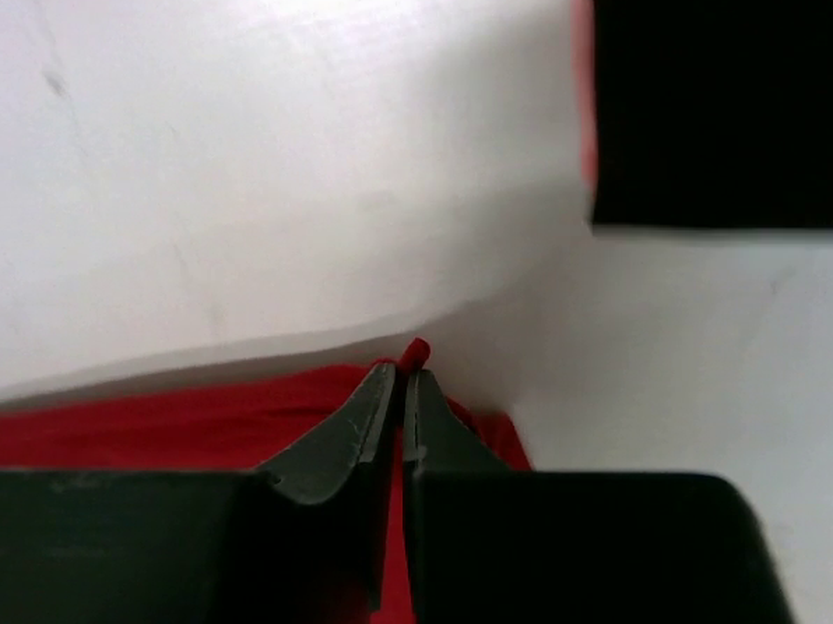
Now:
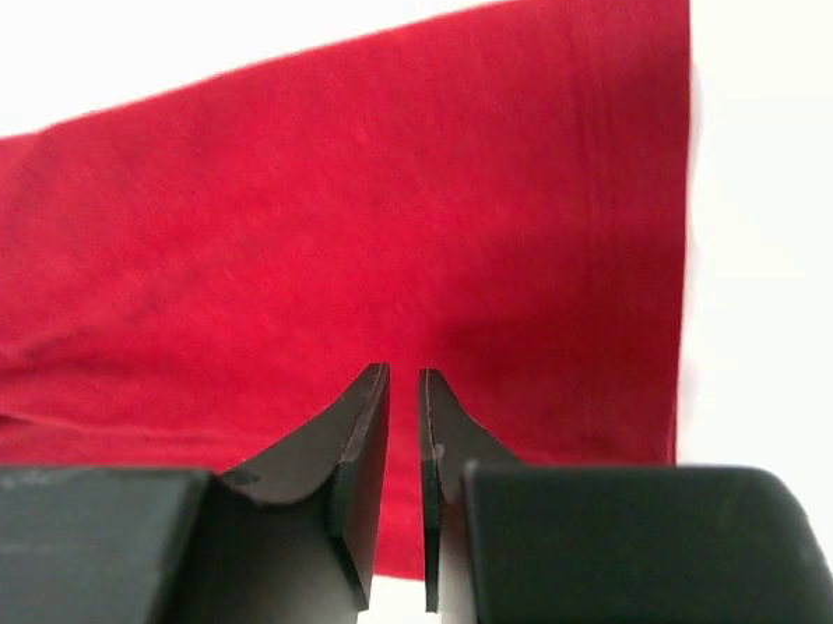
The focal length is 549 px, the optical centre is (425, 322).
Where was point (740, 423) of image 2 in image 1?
out of view
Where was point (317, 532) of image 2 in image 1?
on the gripper
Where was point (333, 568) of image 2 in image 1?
on the gripper
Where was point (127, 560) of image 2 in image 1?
on the gripper
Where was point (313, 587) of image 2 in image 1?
on the gripper
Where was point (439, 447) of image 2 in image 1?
on the gripper
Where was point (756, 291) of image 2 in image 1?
out of view
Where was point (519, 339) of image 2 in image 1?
out of view
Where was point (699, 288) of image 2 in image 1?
out of view
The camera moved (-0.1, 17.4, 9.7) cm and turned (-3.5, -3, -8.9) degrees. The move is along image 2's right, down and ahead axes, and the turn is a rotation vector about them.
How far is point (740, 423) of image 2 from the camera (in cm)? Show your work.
Match in image 1: out of view, so can't triangulate
Depth ≈ 17.3 cm
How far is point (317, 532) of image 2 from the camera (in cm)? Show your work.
Match in image 1: it moves with the camera, so can't triangulate
Depth ≈ 6.3 cm
